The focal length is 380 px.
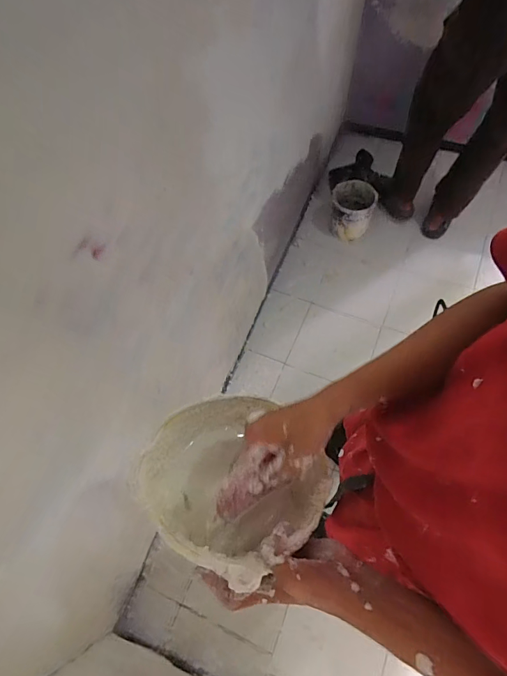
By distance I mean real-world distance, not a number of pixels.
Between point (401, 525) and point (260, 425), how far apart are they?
16.4 cm

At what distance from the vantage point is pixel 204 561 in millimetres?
340

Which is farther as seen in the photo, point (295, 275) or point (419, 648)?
point (295, 275)

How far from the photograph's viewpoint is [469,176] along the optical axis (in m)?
1.514

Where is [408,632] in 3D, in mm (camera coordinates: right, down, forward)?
(130, 246, 317)

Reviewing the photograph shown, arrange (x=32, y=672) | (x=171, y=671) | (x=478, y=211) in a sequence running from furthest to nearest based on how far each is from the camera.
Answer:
(x=478, y=211), (x=171, y=671), (x=32, y=672)

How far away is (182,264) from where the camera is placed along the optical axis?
2.819 ft

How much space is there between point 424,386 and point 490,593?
17.6 cm

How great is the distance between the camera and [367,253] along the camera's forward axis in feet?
5.535

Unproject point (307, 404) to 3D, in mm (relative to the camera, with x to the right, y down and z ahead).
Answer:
(53, 66, 375)

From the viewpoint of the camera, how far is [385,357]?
393 millimetres

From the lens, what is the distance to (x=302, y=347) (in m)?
1.517

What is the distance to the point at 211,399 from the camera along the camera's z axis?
0.450m

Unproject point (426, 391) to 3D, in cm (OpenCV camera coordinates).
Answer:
(17.1, 5.3, 37.6)

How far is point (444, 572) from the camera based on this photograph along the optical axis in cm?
30.5

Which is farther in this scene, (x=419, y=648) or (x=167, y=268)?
(x=167, y=268)

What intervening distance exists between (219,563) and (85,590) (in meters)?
0.756

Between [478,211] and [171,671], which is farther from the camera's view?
[478,211]

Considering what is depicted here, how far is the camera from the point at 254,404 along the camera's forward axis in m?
0.463

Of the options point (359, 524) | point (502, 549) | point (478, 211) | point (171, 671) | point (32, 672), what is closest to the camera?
point (502, 549)

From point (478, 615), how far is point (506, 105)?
1.441m

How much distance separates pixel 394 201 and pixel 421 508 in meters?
1.583

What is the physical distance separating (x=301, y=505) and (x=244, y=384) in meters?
1.051
